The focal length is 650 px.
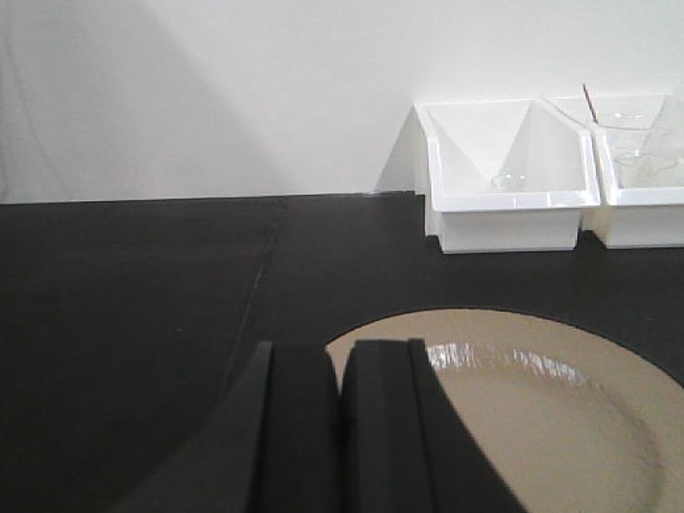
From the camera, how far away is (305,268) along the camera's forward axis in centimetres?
63.6

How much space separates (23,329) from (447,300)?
360mm

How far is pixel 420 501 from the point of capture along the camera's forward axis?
0.08 meters

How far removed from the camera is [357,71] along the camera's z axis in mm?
788

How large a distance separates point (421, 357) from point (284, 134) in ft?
2.42

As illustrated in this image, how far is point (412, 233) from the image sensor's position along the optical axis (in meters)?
0.70

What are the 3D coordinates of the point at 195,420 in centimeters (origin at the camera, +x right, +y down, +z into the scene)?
(-9.6, 10.7, 43.3)

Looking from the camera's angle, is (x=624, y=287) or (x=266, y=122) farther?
(x=266, y=122)

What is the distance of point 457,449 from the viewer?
88 millimetres

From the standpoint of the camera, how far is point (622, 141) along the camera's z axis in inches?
30.72

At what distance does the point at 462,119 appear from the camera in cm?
79.9

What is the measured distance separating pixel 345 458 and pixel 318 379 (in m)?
0.02

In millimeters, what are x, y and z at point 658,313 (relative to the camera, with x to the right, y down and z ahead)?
(252, 45, 527)

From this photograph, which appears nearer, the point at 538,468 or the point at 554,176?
the point at 538,468

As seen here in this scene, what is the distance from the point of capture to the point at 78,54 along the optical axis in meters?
0.79

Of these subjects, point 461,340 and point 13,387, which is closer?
point 461,340

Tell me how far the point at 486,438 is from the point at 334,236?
1.248 feet

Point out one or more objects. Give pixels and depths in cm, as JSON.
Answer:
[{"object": "black worktop", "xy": [92, 330], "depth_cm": 54.6}]
